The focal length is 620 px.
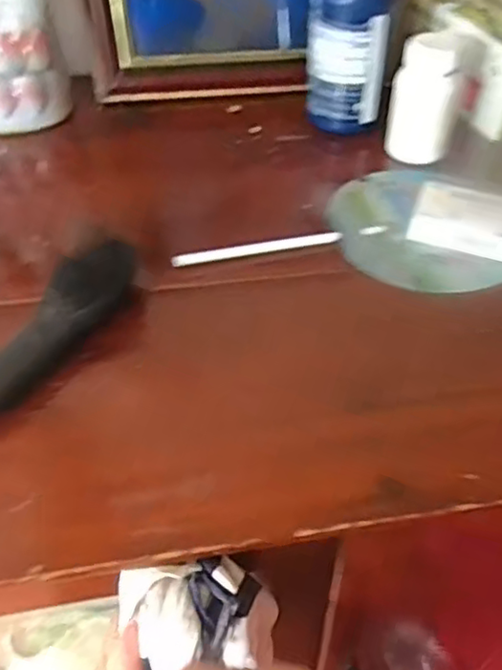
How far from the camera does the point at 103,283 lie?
44.3 cm

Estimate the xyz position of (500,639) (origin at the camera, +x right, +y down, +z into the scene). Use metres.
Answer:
(0.479, 0.585, 1.118)

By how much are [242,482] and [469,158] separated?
1.507 ft

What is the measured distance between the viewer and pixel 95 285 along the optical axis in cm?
43.9

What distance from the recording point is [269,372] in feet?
1.344

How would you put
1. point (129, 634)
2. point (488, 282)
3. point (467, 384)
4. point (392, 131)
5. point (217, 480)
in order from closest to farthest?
1. point (129, 634)
2. point (217, 480)
3. point (467, 384)
4. point (488, 282)
5. point (392, 131)

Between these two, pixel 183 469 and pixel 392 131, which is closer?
pixel 183 469

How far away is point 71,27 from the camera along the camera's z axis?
27.66 inches

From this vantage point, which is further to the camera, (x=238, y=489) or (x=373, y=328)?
(x=373, y=328)

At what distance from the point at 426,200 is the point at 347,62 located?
0.169m

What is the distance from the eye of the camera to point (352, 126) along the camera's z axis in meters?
0.645

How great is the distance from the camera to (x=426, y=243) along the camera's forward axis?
0.502m

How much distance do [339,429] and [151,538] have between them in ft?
0.422

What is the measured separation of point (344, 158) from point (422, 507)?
42.2 centimetres

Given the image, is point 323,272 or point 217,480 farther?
point 323,272

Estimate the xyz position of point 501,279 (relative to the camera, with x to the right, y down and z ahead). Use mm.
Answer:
(193, -42, 475)

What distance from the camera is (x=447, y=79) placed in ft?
1.820

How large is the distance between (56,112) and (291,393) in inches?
17.24

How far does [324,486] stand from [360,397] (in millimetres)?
71

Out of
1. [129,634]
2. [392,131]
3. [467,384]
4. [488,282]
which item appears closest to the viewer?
[129,634]

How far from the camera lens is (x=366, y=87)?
610 millimetres

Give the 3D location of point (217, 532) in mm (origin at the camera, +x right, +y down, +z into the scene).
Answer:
(-18, 109, 337)

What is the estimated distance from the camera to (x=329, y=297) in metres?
0.458
